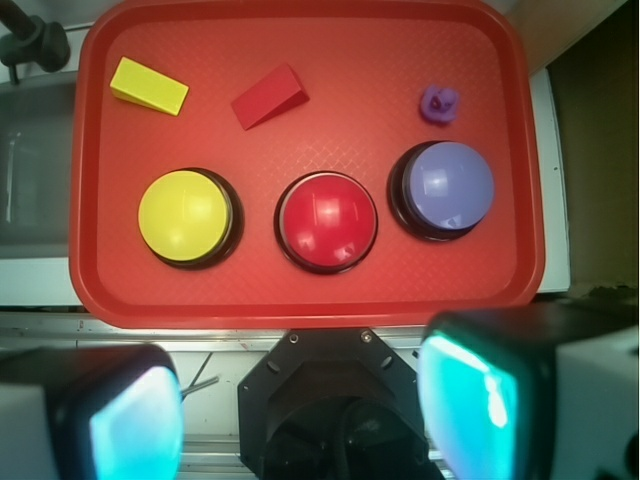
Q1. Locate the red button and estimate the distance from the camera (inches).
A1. (328, 220), 10 in

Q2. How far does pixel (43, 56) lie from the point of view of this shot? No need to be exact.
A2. 11 in

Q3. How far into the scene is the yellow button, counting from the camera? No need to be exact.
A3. 10 in

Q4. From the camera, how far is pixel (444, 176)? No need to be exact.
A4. 10 in

